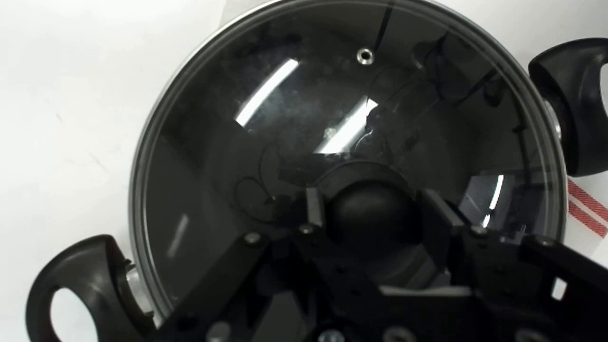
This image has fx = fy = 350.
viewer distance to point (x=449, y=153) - 214mm
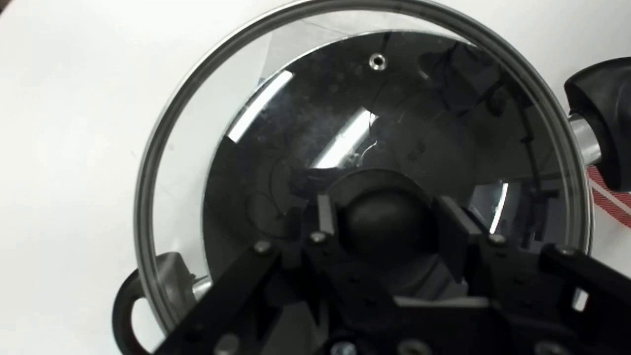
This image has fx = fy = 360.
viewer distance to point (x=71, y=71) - 360mm
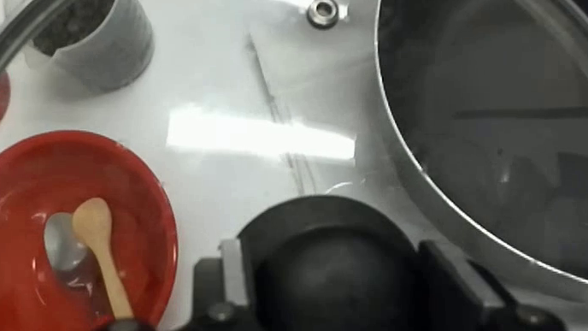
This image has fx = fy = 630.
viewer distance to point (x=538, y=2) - 223mm
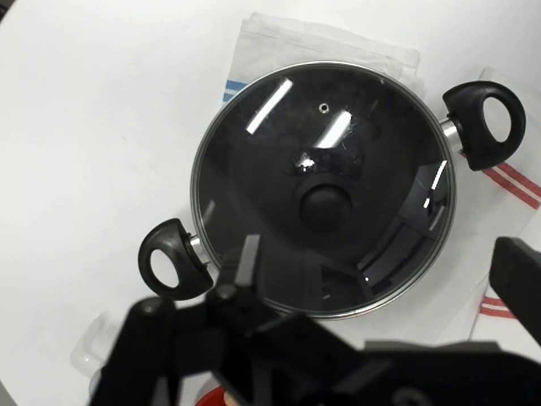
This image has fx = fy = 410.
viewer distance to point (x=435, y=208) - 388mm
